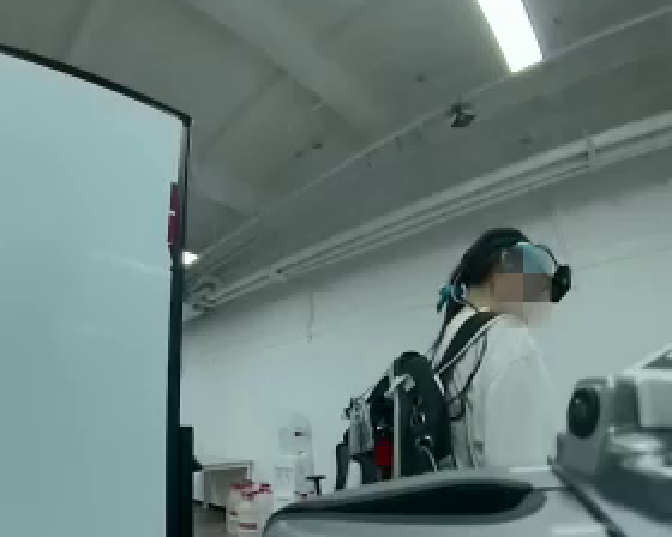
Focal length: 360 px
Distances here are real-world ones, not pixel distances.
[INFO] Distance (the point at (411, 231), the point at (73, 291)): 3.84 metres
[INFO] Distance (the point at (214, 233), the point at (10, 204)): 4.56 metres
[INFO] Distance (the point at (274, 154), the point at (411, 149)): 1.37 metres
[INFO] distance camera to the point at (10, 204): 0.38 metres
